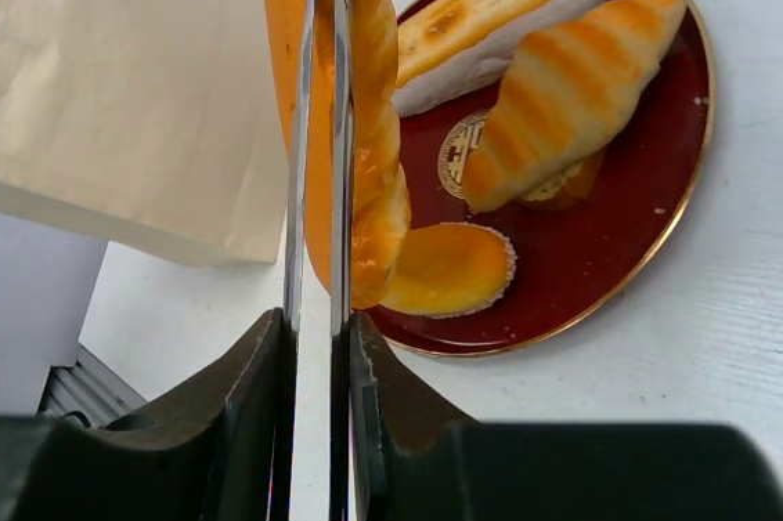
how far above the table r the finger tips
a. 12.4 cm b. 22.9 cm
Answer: b
